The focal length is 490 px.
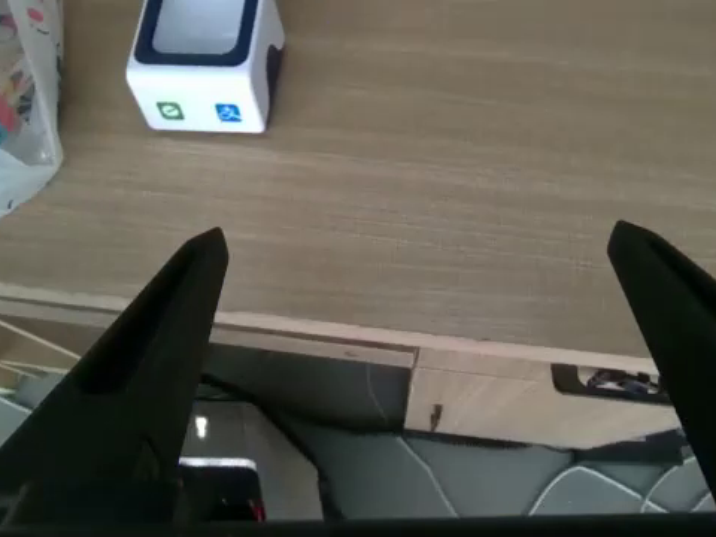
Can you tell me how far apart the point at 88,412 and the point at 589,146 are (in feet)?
1.397

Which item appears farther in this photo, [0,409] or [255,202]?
[0,409]

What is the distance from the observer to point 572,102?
42.6 centimetres

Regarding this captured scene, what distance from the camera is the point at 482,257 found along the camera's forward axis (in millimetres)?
360

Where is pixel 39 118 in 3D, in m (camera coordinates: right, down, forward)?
(-0.256, -0.121, 0.399)

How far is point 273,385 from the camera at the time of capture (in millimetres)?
1015

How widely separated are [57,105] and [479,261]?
0.386m

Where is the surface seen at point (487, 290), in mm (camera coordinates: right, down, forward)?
(94, 16, 349)

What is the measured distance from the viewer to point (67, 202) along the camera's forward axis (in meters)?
0.386

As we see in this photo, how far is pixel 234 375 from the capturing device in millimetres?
1029

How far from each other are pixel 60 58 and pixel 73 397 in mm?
467

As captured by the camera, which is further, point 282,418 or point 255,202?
point 282,418

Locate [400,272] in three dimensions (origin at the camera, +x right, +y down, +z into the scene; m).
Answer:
(0.032, 0.003, 0.355)

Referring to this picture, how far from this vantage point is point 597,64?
447 millimetres

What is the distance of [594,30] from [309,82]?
287mm

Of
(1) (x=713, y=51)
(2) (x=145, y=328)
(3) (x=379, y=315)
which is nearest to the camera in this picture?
(2) (x=145, y=328)

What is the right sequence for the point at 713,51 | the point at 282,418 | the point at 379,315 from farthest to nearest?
the point at 282,418, the point at 713,51, the point at 379,315

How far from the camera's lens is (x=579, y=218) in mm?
374

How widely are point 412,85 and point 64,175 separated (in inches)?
11.81

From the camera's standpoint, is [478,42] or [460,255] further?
[478,42]

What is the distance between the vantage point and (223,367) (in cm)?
103.6

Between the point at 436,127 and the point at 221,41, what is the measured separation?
183 mm

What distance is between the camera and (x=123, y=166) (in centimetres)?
39.9
